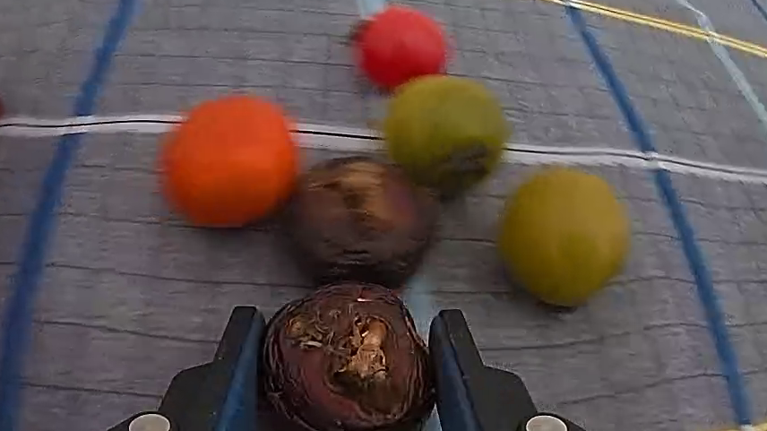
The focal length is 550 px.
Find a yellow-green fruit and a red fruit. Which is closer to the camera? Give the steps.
Yellow-green fruit: pixel (564, 237), depth ~ 12.6 cm
Red fruit: pixel (399, 43), depth ~ 17.8 cm
Depths: 12.6 < 17.8
Answer: yellow-green fruit
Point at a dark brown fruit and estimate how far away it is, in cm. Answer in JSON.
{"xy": [344, 375], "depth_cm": 9.5}
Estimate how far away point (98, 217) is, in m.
0.15
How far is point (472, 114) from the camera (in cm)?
14.7
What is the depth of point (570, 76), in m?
0.22
